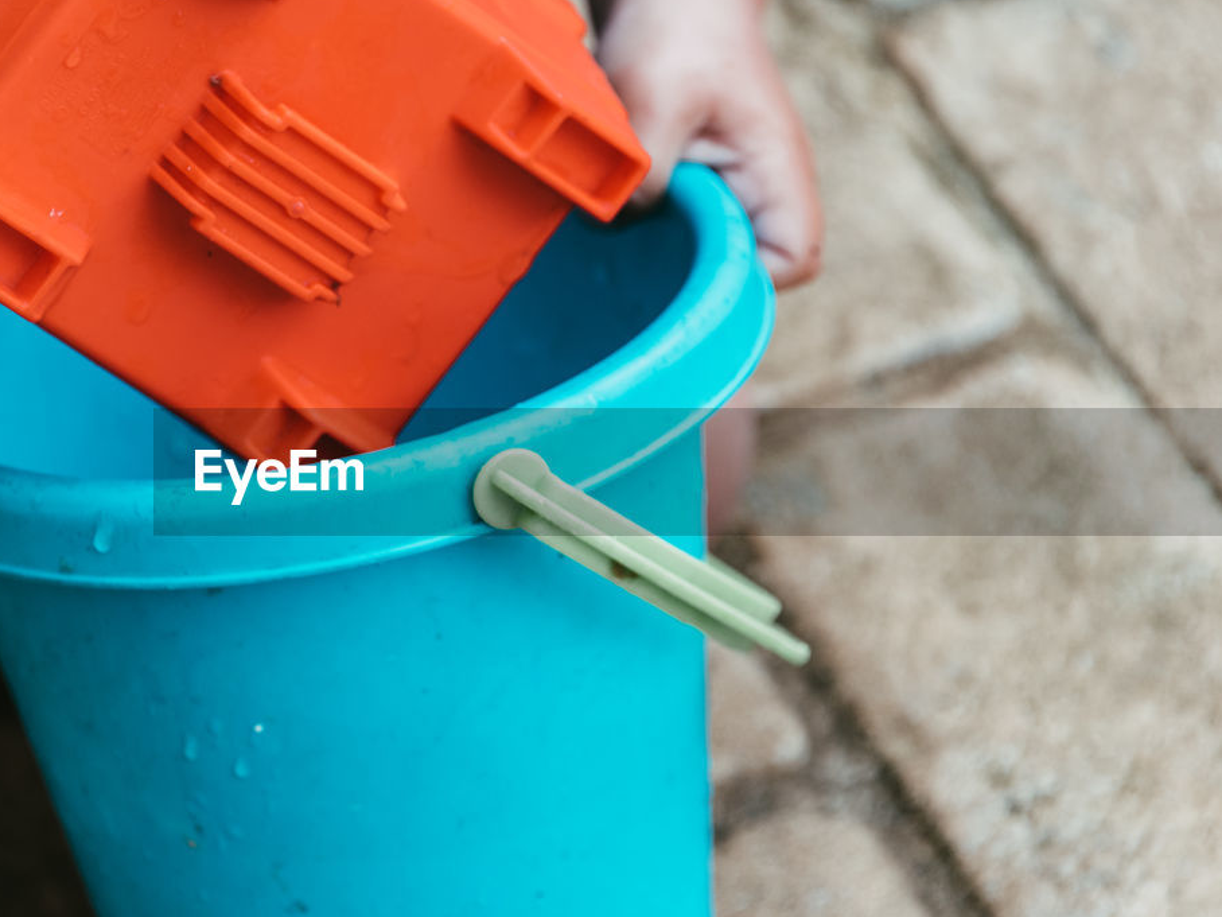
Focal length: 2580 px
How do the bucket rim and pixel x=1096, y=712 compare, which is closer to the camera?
The bucket rim.
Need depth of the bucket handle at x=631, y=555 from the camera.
48.4 centimeters.
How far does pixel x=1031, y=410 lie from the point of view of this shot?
72.2 centimeters.
